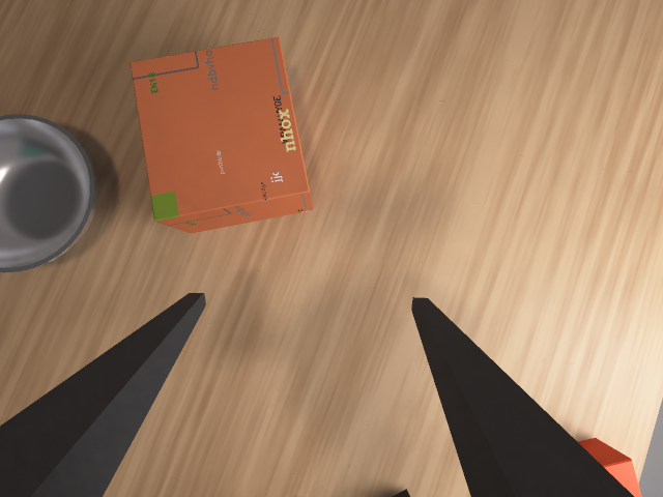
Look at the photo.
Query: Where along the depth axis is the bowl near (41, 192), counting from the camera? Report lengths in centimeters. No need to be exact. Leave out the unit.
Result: 24
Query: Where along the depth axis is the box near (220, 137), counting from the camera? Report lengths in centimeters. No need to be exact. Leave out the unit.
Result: 20
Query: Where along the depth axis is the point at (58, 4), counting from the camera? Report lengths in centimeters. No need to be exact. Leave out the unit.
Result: 26
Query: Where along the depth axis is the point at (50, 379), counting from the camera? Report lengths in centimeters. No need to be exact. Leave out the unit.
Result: 24
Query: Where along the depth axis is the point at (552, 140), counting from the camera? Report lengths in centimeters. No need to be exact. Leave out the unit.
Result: 26
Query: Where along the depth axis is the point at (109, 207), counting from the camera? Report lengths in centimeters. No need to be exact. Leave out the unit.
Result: 25
